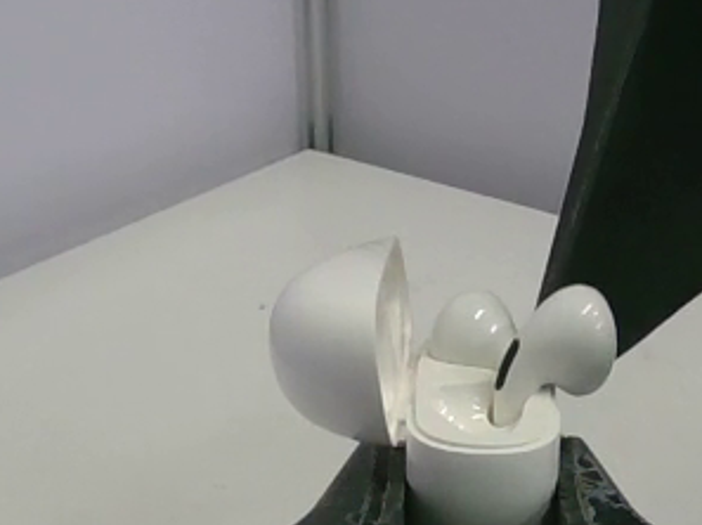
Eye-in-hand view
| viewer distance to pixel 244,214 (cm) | 83 |
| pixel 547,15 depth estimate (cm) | 82 |
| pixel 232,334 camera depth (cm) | 65 |
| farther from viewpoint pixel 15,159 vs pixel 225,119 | pixel 225,119 |
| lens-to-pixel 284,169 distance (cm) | 93 |
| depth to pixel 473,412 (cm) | 12 |
